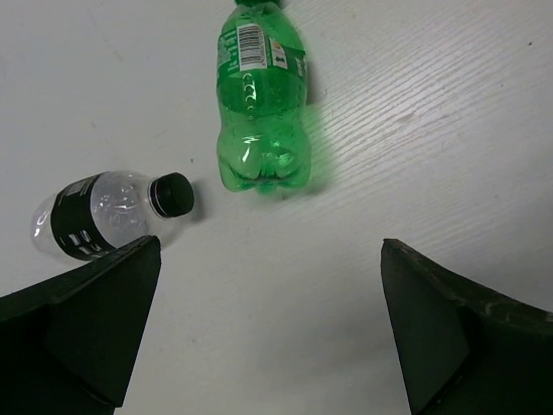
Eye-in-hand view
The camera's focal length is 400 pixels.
Compute the norm of the vector from the spot at pixel (186, 77) to the spot at pixel (242, 102). (Unit: centimetres) Digits only.
Answer: 10.4
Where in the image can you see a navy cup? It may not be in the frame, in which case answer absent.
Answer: absent
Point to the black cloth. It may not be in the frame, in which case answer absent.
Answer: absent
Distance from camera: which is greater, the spot at pixel (322, 206) or the spot at pixel (418, 266)?
Answer: spot at pixel (322, 206)
